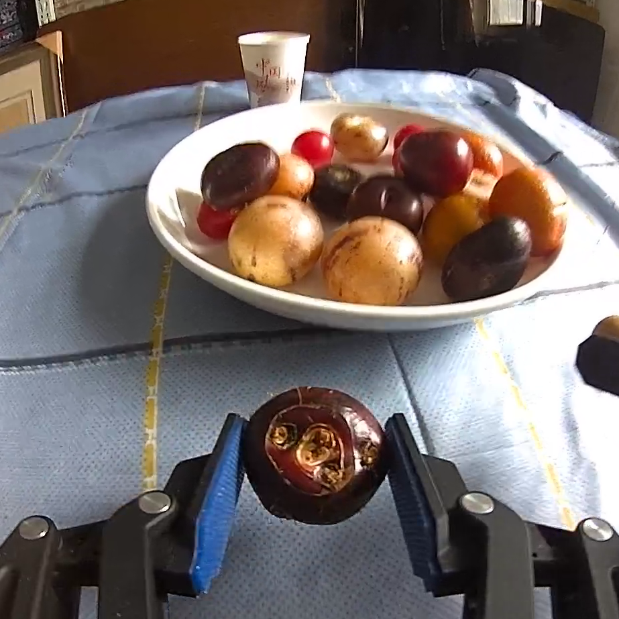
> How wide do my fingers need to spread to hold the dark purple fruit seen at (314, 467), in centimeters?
3.6 cm
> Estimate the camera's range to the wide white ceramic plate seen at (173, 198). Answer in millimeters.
226 mm
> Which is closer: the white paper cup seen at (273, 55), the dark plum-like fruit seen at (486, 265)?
the dark plum-like fruit
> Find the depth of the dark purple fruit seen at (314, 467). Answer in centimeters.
10.1 cm
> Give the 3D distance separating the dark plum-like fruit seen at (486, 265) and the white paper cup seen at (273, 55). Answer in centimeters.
31.3 cm
